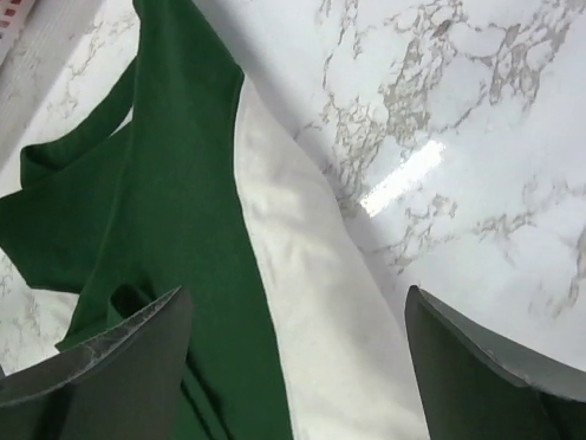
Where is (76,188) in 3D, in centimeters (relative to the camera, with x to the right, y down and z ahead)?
(-15.1, -2.2, 32.4)

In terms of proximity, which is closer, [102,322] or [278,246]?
[278,246]

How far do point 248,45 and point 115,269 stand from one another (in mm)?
162

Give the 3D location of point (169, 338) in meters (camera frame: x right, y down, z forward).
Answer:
(-0.034, 0.033, 0.126)

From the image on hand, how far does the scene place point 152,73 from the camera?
0.852 ft

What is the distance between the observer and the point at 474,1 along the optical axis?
0.20 meters

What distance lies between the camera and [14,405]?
6.2 cm

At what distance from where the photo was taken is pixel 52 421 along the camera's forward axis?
6.8 centimetres

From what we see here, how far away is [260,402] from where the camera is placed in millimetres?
233

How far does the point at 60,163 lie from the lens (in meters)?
0.34

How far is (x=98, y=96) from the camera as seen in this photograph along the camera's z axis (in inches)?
12.78

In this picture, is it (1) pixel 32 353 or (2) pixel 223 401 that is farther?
(1) pixel 32 353

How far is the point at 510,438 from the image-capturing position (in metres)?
0.07

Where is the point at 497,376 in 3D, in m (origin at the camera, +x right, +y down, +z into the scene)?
(0.036, 0.028, 0.080)

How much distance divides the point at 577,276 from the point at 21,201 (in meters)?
0.35

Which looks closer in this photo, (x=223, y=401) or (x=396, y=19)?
(x=396, y=19)

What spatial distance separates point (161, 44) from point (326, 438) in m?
0.22

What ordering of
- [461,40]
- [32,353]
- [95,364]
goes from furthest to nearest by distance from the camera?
[32,353], [461,40], [95,364]

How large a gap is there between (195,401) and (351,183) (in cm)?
15.2

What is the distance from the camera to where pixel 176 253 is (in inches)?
10.79

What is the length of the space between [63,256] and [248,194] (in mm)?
181

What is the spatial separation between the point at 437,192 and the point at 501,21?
0.247 ft

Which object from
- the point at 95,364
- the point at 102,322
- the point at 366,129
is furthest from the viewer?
the point at 102,322
